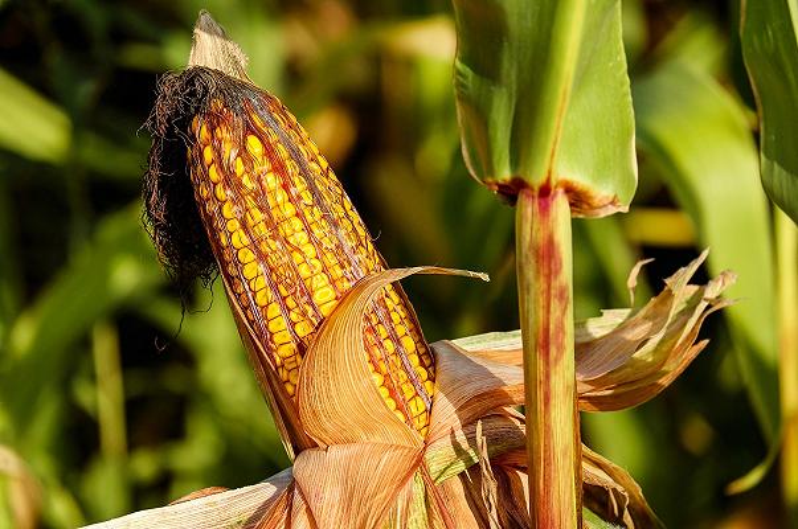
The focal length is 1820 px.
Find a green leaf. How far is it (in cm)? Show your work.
Pixel: (717, 205)
Endpoints: (672, 62), (773, 438)
Apparent size = √((773 - 672)² + (438 - 62)²) = 389 px
True size ≈ 23.8 cm
Distance from the camera = focal length · true size / apparent size = 1820 · 23.8 / 389 = 111.4 cm
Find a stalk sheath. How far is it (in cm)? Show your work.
Pixel: (548, 357)
Endpoints: (540, 191), (556, 527)
Apparent size = √((556 - 540)² + (527 - 191)²) = 336 px
True size ≈ 12.7 cm
Distance from the camera = focal length · true size / apparent size = 1820 · 12.7 / 336 = 68.8 cm
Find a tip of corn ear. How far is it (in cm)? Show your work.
Pixel: (216, 49)
Endpoints: (195, 24), (245, 80)
Apparent size = √((245 - 195)² + (80 - 24)²) = 75 px
True size ≈ 3.2 cm
Distance from the camera = focal length · true size / apparent size = 1820 · 3.2 / 75 = 77.7 cm
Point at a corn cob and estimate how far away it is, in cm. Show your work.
Pixel: (297, 247)
Endpoints: (207, 110), (421, 433)
Apparent size = √((421 - 207)² + (433 - 110)²) = 387 px
True size ≈ 15.9 cm
Distance from the camera = focal length · true size / apparent size = 1820 · 15.9 / 387 = 74.8 cm
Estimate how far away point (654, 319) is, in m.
0.79
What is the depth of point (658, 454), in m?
1.40
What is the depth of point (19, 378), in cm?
126.0
